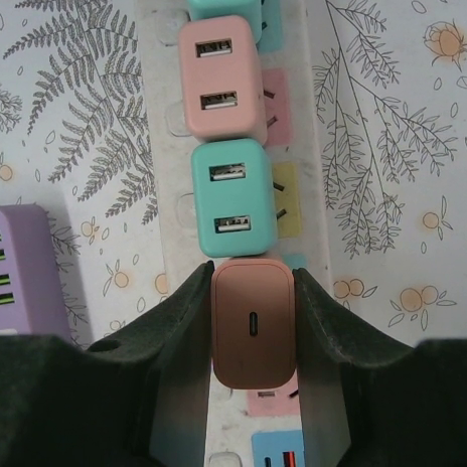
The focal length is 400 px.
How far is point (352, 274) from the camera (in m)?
0.21
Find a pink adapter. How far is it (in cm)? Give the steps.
Pixel: (220, 76)
Opposite edges: (216, 18), (227, 138)
Apparent size = sqrt((227 - 216)**2 + (138 - 18)**2) = 121 px
Physical size ~ 4.0 cm
Distance from the camera = focal length * physical size / apparent size = 400 * 4.0 / 121 = 13.2 cm
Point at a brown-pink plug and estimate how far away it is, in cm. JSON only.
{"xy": [253, 332], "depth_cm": 12.1}
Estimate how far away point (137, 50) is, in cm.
21.1
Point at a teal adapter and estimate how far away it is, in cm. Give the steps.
Pixel: (230, 198)
Opposite edges: (195, 202), (273, 194)
Apparent size = sqrt((273 - 195)**2 + (202 - 194)**2) = 78 px
Physical size ~ 2.6 cm
Distance from the camera = focal length * physical size / apparent size = 400 * 2.6 / 78 = 13.3 cm
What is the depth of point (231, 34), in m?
0.13
